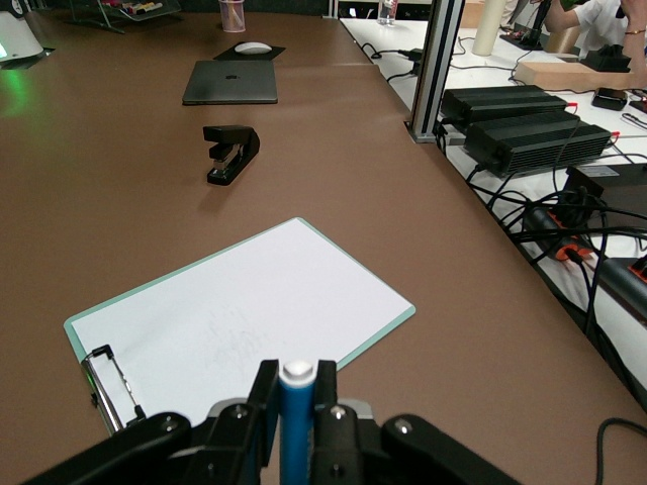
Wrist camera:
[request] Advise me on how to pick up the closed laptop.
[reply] Hold it level by its sides.
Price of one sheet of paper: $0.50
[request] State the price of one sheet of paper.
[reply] One sheet of paper costs $0.50.
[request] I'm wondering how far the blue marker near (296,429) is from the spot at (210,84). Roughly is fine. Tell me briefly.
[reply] Around 968 millimetres.
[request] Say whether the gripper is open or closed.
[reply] The gripper is closed around something it is holding.
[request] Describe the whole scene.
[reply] A brown table holds a clipboard with white paper, a black stapler, a closed dark laptop and a white mouse on a black pad. In the foreground, a black gripper holds a blue marker with a white end. To the right, a white table is crowded with black electronic boxes and tangled cables, and part of a person is visible at the top.
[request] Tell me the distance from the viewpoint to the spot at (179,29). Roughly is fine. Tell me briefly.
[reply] Somewhere near 1411 millimetres.
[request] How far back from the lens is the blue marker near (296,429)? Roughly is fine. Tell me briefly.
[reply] 145 millimetres.
